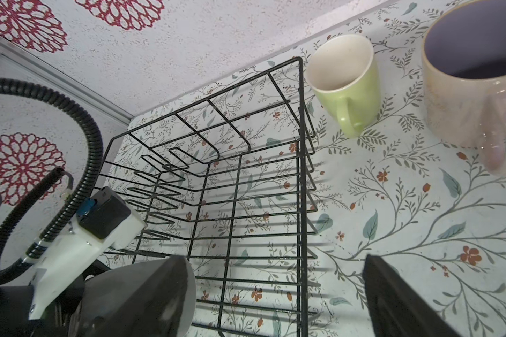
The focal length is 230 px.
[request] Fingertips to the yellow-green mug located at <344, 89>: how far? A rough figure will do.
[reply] It's 8 inches.
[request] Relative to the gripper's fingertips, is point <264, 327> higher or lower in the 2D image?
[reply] Point <264, 327> is lower in the 2D image.
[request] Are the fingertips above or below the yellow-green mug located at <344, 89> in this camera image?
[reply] The fingertips appear below the yellow-green mug located at <344, 89> in the camera image.
